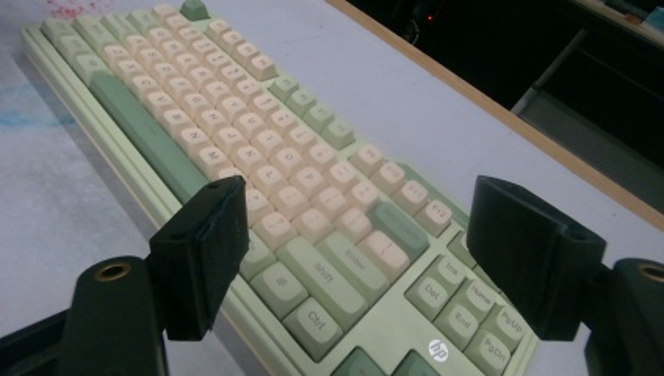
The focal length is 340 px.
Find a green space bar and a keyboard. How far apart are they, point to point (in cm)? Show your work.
Green space bar: pixel (165, 155), depth ≈ 18.6 cm
Keyboard: pixel (362, 296), depth ≈ 16.2 cm
Difference in the image plane ≈ 12.7 cm
Depth difference = 18.6 - 16.2 = 2.4 cm
Total distance = √(difference in the image plane² + depth difference²) = √(12.7² + 2.4²) = 12.9 cm
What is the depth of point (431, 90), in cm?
40.7
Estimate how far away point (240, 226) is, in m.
0.094
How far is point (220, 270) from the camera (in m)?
0.080
